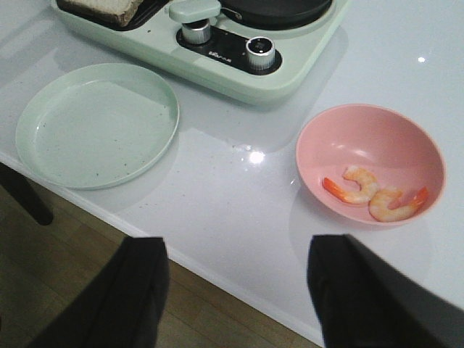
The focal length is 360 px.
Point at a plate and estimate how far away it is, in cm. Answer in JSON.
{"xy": [102, 123], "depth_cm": 43.3}
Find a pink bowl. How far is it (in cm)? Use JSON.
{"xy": [371, 137], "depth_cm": 38.0}
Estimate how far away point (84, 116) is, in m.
0.44
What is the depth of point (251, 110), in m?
0.44
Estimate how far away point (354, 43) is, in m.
0.51
